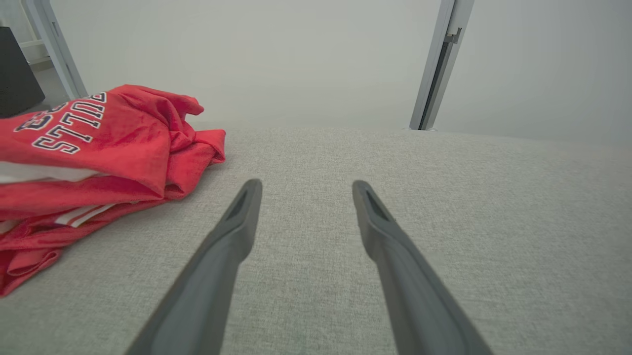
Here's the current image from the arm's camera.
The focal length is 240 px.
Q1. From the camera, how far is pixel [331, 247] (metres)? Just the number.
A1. 0.199

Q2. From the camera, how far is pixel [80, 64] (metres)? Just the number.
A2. 0.668

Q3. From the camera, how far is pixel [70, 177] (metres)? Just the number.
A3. 0.175

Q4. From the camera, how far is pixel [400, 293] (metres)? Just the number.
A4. 0.062

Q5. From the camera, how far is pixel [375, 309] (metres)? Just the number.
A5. 0.160

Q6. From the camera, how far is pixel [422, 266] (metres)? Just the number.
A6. 0.065

